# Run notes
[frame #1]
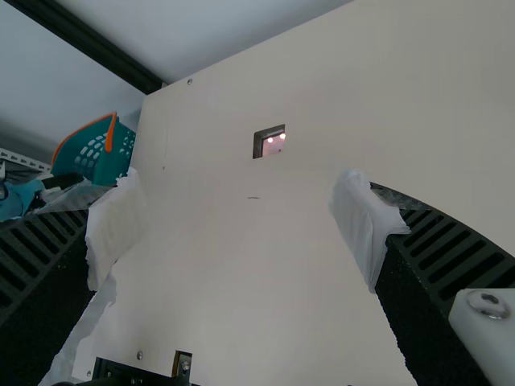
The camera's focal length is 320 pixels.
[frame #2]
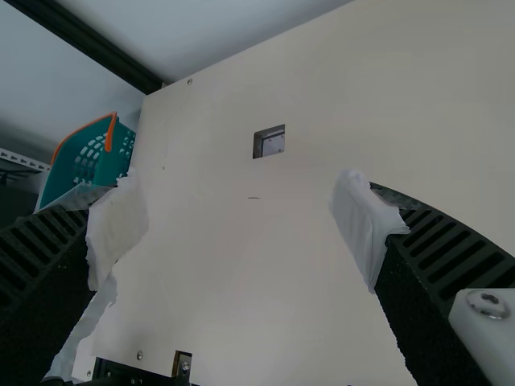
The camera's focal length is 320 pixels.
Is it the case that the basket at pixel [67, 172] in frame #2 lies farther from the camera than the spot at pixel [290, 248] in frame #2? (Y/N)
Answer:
Y
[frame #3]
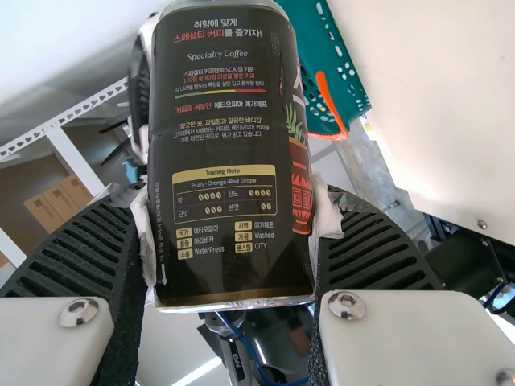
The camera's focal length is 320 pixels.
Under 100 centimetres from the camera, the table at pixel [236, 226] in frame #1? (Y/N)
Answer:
Y
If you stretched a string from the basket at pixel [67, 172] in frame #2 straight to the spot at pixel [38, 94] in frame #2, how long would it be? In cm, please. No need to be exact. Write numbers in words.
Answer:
twenty-five centimetres
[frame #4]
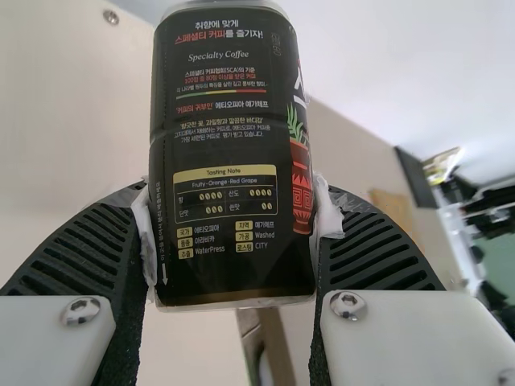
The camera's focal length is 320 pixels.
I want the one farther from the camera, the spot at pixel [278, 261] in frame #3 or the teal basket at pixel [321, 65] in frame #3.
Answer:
the teal basket at pixel [321, 65] in frame #3
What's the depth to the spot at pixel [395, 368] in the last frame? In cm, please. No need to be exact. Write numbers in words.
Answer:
five centimetres
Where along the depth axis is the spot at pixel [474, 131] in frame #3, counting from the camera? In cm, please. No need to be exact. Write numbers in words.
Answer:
thirty-six centimetres
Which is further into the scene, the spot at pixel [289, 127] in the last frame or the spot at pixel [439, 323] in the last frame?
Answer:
the spot at pixel [289, 127] in the last frame
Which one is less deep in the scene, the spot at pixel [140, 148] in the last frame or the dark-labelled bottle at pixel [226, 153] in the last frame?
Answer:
the dark-labelled bottle at pixel [226, 153] in the last frame
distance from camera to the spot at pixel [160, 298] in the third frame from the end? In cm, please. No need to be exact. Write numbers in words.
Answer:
fifty-seven centimetres
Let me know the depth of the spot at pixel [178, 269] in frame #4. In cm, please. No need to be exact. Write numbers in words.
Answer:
nine centimetres
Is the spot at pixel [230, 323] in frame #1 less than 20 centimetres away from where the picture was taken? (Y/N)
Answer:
N
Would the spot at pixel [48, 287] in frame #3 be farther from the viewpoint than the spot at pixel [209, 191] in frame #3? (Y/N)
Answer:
N
